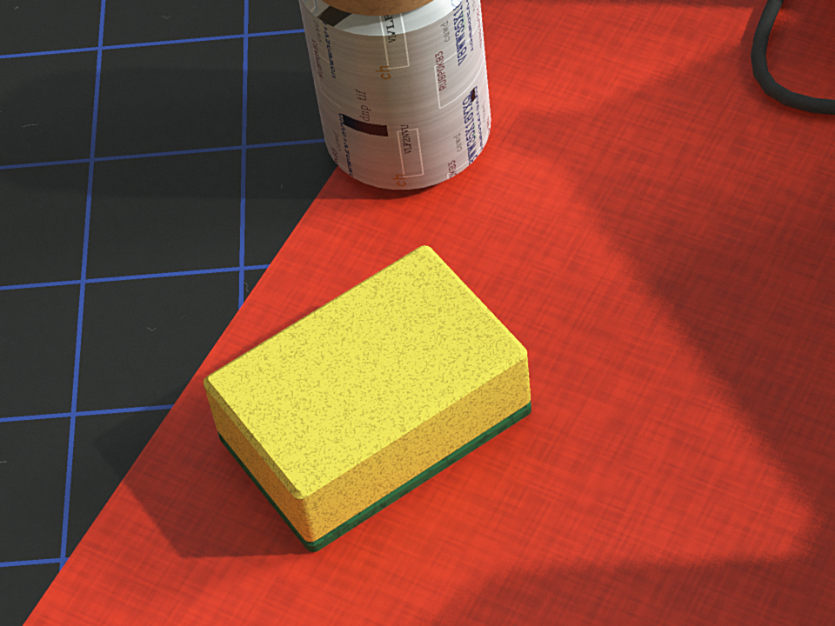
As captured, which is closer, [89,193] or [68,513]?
[68,513]

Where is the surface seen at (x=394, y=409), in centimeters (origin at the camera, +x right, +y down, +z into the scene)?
(-0.8, 3.2, 70.5)

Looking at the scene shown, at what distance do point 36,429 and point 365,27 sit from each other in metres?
0.18

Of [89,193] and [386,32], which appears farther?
[89,193]

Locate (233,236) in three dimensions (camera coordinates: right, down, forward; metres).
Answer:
(-0.069, -0.029, 0.803)

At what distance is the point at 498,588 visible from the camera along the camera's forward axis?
70.4cm

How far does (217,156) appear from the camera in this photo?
82.7 centimetres

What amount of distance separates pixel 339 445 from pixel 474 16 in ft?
0.54

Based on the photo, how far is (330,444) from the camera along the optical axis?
0.70 m

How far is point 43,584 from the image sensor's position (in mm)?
721

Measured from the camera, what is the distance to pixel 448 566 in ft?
2.33

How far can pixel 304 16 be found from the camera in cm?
75.5

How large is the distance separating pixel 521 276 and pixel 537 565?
0.12 meters

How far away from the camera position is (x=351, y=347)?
2.367 ft

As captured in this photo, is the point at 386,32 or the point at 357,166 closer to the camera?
the point at 386,32

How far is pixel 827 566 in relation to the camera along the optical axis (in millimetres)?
698

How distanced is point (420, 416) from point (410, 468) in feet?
0.08

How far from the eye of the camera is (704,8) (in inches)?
33.47

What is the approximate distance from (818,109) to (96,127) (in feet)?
0.91

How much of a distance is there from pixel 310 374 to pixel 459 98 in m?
0.12

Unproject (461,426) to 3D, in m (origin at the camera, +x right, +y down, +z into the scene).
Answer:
(0.015, 0.038, 0.720)
